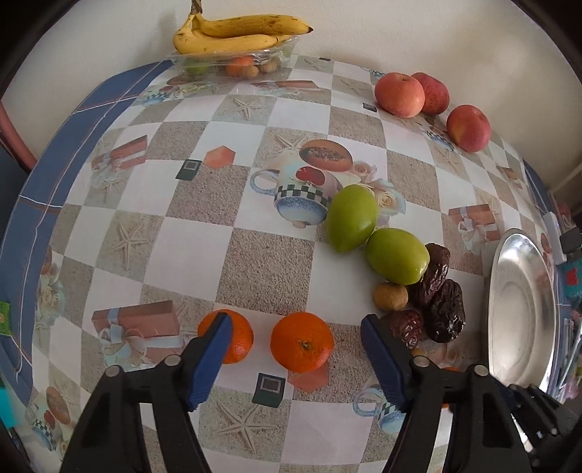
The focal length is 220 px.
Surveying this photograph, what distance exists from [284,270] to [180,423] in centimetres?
13.1

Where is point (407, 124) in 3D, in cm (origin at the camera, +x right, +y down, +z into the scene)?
(15.6, -18.2, 24.2)

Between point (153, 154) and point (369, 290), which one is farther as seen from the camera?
point (153, 154)

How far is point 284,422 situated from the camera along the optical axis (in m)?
0.13

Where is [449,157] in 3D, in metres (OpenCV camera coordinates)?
(0.210, -0.134, 0.228)

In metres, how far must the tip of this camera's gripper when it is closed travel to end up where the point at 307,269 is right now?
0.05

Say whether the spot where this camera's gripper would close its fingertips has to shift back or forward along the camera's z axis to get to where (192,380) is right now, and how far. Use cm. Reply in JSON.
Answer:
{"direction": "back", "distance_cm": 6.5}

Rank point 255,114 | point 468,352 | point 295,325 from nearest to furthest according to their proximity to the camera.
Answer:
point 295,325 < point 468,352 < point 255,114

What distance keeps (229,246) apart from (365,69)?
0.40m

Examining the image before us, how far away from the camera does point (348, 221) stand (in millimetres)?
152

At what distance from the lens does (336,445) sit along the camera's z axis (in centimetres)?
12.6

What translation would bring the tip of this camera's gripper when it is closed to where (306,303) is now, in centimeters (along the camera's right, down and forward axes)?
(0.9, 0.0, 3.1)

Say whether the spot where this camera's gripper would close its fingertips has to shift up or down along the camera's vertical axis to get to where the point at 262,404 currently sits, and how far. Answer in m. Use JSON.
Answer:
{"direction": "down", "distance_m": 0.071}

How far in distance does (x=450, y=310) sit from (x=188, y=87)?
0.42 meters

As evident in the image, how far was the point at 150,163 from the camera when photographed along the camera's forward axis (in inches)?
7.32

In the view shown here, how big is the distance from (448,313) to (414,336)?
3.6 centimetres

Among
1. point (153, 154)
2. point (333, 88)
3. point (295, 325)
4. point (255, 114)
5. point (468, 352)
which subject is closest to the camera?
point (295, 325)

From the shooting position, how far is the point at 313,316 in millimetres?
136

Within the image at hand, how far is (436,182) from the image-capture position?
209mm

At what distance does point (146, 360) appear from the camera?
133 mm

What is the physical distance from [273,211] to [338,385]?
0.481ft

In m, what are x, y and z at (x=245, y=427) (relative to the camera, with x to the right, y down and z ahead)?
(-0.036, 0.127, 0.126)

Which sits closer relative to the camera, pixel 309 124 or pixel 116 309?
pixel 116 309

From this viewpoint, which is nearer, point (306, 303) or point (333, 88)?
point (306, 303)

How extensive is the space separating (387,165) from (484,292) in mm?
177

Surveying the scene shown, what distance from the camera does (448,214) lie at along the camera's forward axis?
200mm

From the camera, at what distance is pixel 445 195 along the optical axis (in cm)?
20.5
